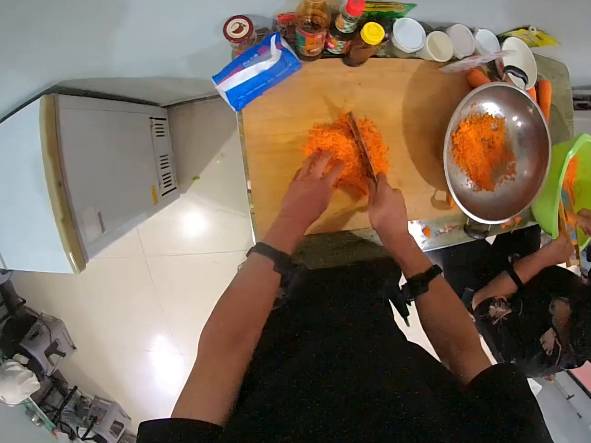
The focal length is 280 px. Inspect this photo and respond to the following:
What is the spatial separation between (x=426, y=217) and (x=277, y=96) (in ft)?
1.632

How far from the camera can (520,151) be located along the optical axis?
22.82 inches

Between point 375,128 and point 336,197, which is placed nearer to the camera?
point 375,128

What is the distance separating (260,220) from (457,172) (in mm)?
525

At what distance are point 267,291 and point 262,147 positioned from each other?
36.0 cm

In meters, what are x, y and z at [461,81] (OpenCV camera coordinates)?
(0.427, -0.348, 0.553)

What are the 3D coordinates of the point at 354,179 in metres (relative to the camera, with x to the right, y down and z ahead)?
(0.131, -0.094, 0.607)

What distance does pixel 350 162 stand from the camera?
57.9 cm

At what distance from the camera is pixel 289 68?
50.8 centimetres

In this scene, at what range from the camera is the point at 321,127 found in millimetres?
585

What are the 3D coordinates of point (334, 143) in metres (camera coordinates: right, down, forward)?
(0.084, -0.165, 0.574)

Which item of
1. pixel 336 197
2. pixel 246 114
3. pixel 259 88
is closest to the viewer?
pixel 259 88

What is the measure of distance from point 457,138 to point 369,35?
374 mm

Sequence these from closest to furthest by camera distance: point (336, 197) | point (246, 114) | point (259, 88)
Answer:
point (259, 88) → point (246, 114) → point (336, 197)

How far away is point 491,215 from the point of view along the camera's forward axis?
2.218ft

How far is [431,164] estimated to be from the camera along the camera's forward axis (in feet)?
2.100

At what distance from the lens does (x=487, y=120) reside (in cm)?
58.2

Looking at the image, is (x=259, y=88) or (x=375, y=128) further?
(x=375, y=128)

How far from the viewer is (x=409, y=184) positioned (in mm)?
666

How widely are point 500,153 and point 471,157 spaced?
0.107m

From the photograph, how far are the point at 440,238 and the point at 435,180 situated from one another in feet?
0.601

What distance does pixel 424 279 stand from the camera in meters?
0.462
